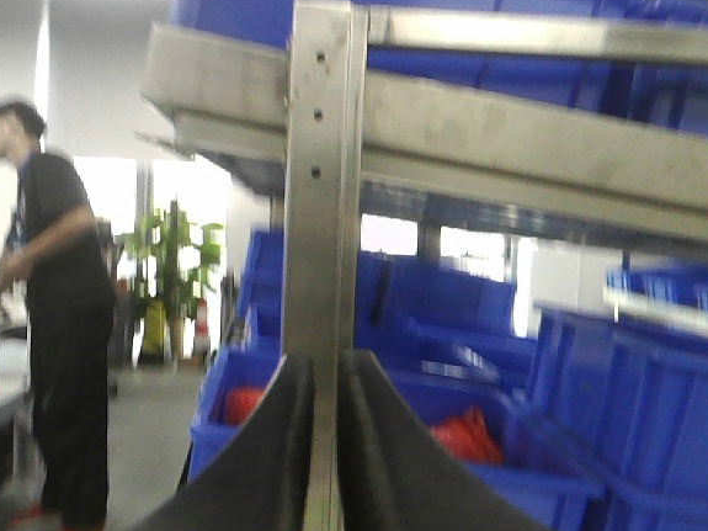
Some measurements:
How much farther from the camera is the surface at (393,335) than the surface at (357,187)?
673 mm
The surface at (320,269) — depth?
550 mm
Compute the depth of the rack post at (318,158) in camera coordinates.
539 mm
The surface at (677,453) is how far from the camera?
721 mm
how far is the rack post at (318,158) from the surface at (506,162) in real life
183 mm
